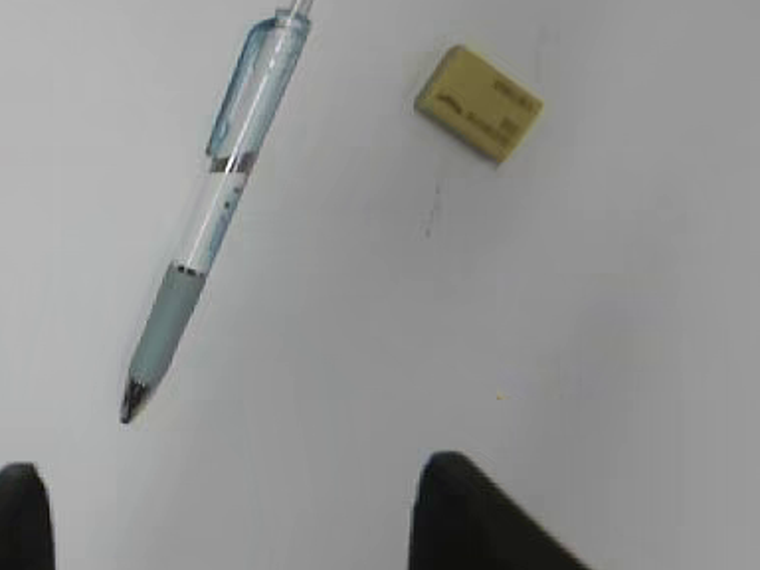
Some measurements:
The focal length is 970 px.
### Seen from the camera, would moving leftward make the gripper's sideways miss of the eraser worse?
(1) yes
(2) no
1

### In a 180-degree rotated copy of this photo, is the gripper to the right of the eraser?
(1) no
(2) yes
2

